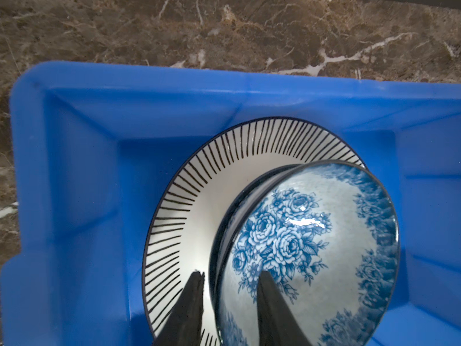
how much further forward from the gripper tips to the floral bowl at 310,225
2.2 in
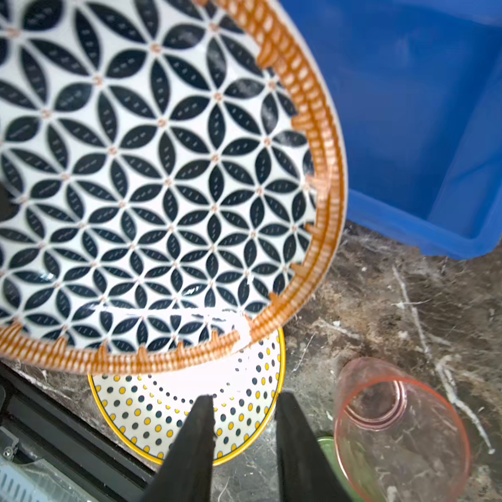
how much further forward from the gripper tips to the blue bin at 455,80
9.8 in
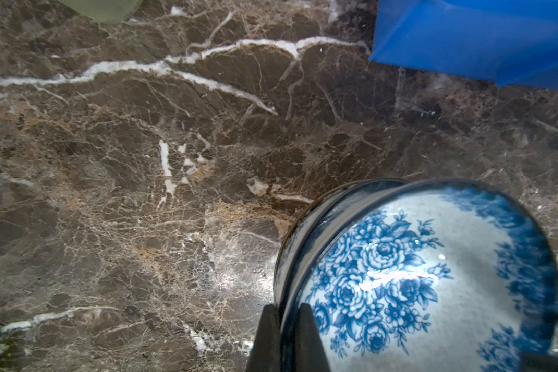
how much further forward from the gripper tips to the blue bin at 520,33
2.9 in
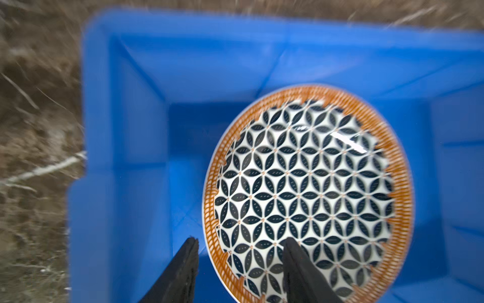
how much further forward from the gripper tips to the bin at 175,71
2.9 in
